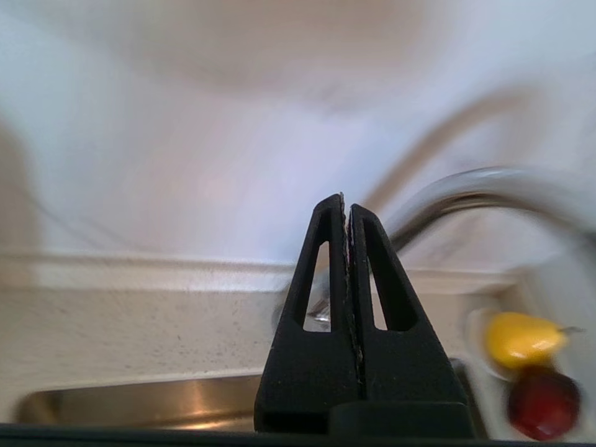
If you stretched a string from the spot at (506, 238) straight to the spot at (263, 327), how long would it be in inches? Format: JSON

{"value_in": 12}

Give me the range from the camera to the spot at (458, 38). [inches] Format: JSON

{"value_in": 9}

How far is the spot at (97, 221) from where the picture was taken in inches? Format: JSON

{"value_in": 13}

Distance from the spot at (182, 331) to the spot at (286, 37) in inches? Format: JSON

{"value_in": 12}

how far the spot at (97, 221) from the spot at (458, 38)
[inches] Format: JSON

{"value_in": 11}

